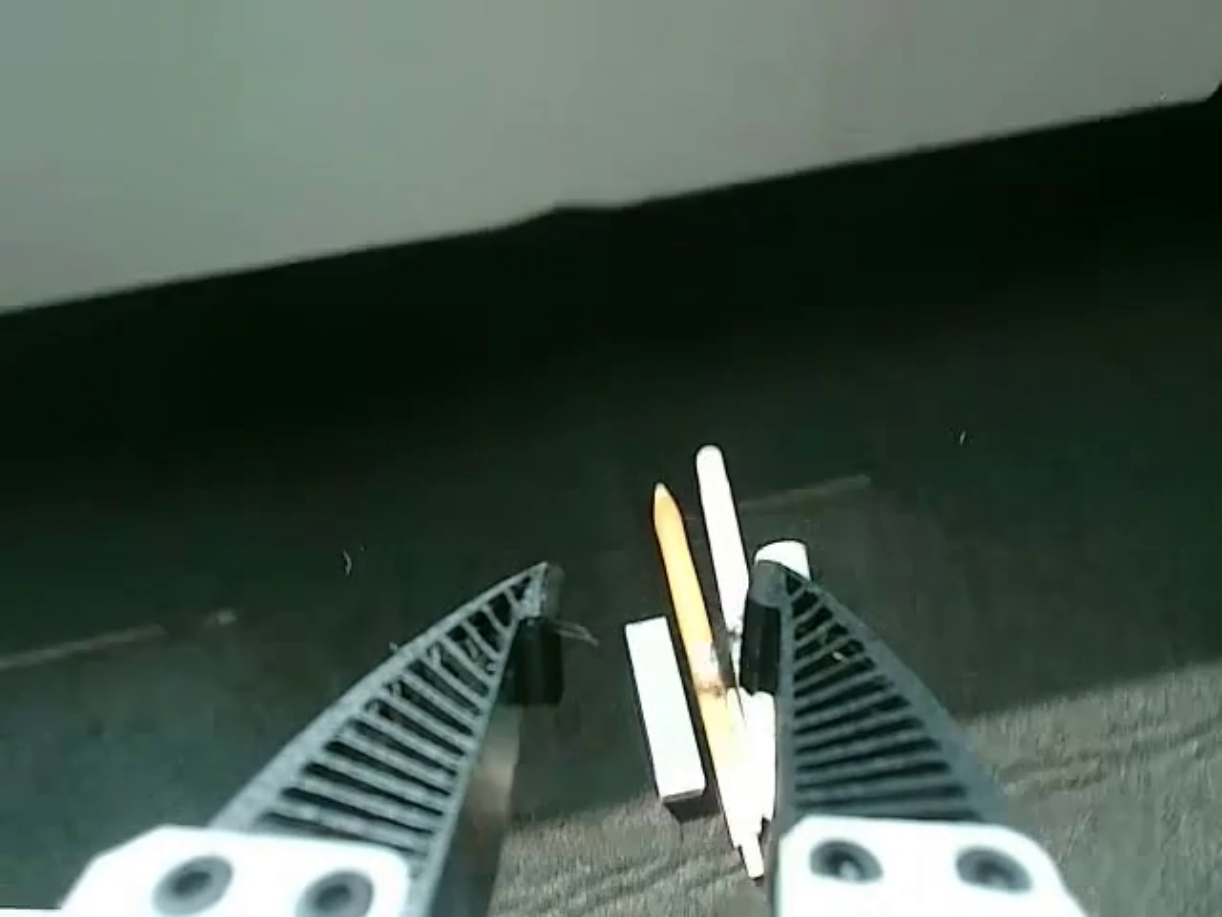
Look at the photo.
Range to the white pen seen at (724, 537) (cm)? 33.0cm
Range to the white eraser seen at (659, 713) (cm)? 30.3cm
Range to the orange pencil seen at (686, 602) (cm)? 32.0cm
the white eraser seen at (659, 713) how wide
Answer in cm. 1.7cm
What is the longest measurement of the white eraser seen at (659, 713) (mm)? 62mm
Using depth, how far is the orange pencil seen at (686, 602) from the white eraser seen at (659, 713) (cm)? 4.1cm
